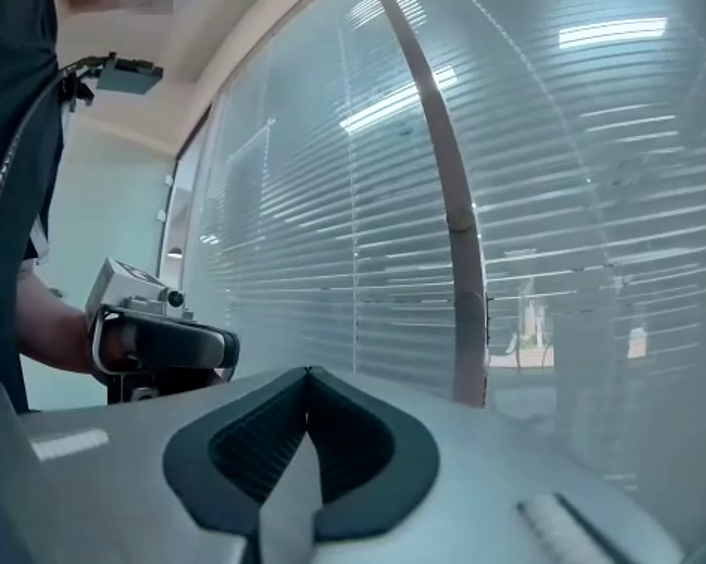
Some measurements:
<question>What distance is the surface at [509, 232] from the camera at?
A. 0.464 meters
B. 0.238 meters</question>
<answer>B</answer>
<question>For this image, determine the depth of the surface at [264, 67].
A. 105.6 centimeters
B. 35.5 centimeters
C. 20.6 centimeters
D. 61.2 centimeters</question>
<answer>D</answer>
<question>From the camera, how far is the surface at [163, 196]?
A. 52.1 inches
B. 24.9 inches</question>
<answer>A</answer>
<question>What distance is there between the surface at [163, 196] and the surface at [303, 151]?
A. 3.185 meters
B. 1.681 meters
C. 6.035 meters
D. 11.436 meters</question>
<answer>B</answer>
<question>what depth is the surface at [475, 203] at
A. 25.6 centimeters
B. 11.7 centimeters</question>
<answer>A</answer>
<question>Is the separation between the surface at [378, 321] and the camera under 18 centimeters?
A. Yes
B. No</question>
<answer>B</answer>
